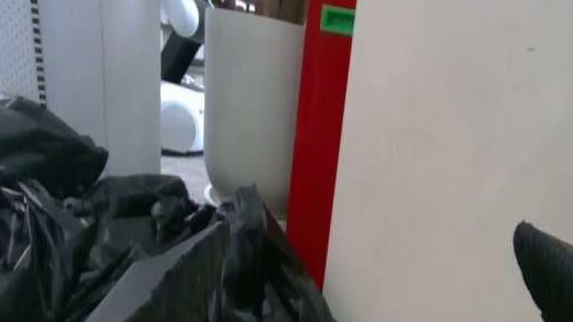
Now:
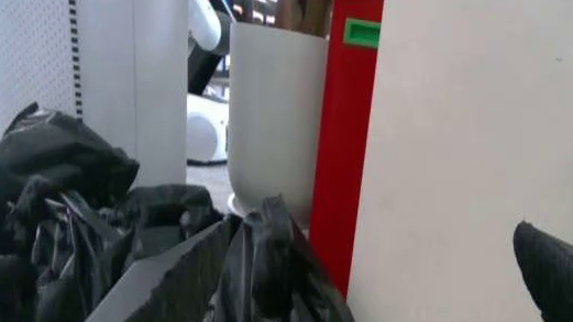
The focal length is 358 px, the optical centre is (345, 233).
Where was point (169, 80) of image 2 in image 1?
[141, 68]
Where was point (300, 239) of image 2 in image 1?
[275, 229]
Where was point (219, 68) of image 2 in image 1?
[198, 56]
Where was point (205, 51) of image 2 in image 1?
[182, 37]
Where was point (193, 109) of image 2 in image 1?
[169, 97]
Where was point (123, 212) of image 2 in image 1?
[91, 202]
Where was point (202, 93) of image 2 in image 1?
[180, 82]
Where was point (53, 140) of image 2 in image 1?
[13, 126]
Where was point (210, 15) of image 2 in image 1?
[188, 1]
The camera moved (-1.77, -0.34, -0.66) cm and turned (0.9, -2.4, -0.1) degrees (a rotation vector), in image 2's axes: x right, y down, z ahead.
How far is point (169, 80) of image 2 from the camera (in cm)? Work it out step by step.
In image 1: (141, 68)
Lens distortion: small, but non-square pixels can throw off triangulation
Depth by eye ≈ 93.5 cm
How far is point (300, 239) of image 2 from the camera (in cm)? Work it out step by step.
In image 1: (275, 229)
Lens distortion: small
Corrected for the turn = (275, 229) rotated by (-0.9, 2.4, 0.1) degrees = (290, 235)
Shift in x = 290 − 300 = -10 px
Pixels from centre = 290 − 345 = -55 px
Depth = (focal length × move right − pixels from centre × move ahead) / shift = (358 × (-1.77) − (-55) × (-0.66)) / (-10) = (-633.66 − 36.3) / (-10) = -669.96 / (-10) = 67.0 cm
